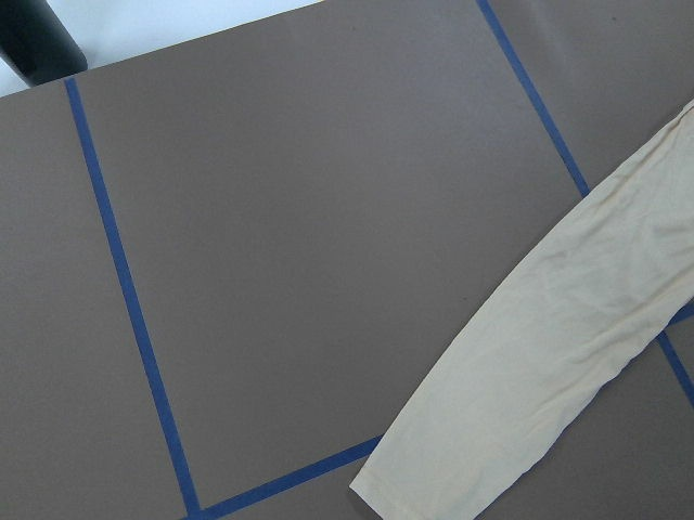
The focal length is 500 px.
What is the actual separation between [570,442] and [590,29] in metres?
0.390

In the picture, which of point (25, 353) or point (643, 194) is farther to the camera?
point (643, 194)

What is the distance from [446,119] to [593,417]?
0.927ft

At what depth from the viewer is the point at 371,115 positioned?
46.0 centimetres

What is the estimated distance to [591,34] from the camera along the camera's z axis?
494 mm

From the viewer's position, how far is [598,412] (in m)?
0.402

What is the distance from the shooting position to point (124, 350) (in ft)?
1.304

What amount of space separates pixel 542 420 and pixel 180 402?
282 millimetres

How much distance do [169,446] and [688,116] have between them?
541 mm

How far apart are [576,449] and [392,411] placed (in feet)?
0.484

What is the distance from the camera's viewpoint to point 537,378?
405mm

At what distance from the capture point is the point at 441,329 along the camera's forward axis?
414mm

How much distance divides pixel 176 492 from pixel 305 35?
1.345ft

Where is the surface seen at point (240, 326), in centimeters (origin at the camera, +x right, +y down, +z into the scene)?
(-8.6, 5.1, 40.6)

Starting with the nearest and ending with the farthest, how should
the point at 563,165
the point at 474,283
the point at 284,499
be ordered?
the point at 284,499 < the point at 474,283 < the point at 563,165

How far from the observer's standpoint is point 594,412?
40.2 centimetres

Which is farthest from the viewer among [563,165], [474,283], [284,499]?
[563,165]

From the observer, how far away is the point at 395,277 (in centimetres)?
42.3

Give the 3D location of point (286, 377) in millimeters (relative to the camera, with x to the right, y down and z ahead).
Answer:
(-48, 90, 398)

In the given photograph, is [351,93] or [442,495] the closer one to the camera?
[442,495]

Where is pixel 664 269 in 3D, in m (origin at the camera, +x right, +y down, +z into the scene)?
(0.273, 0.005, 0.433)

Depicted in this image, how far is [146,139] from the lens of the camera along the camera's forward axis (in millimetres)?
444

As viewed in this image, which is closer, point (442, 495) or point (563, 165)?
point (442, 495)
